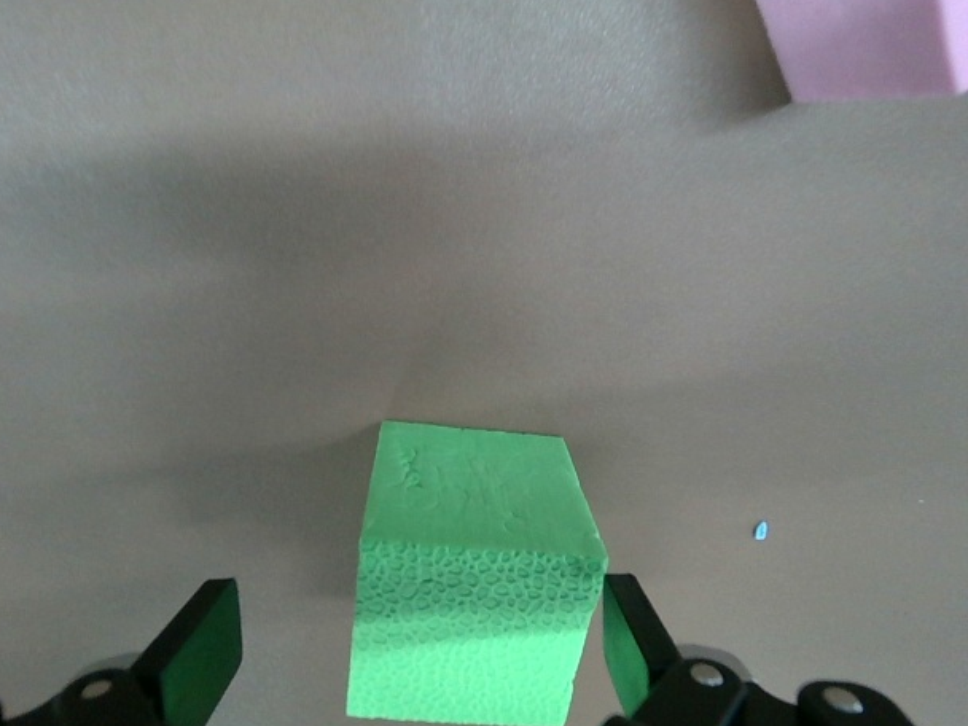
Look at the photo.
Query: Viewed from the camera, which direction does the green block located at 484,554 move if it trades places with the pink cube located at 849,37: right or left?
Result: Right.
Query: Claim one: the green block located at 484,554 sits left of the pink cube located at 849,37. Claim two: the green block located at 484,554 sits right of the pink cube located at 849,37. Which claim is false, the first claim or the second claim?
Result: The second claim.
